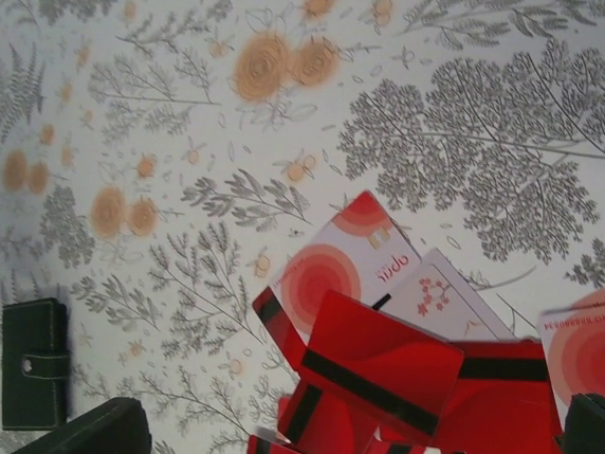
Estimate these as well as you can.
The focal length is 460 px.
In the direction the fingers point, how far is the red credit card seen at column 376, row 362 ahead of the jaws (cm)?
12.6 centimeters.

Say how far the tool tip is from the stitched black card holder seen at column 36, row 320. I need it in cm.
37.6 centimeters.

What's the sideways correction so the jaws line up with the red credit card seen at column 376, row 362 (cm)?
0.8 centimeters right.

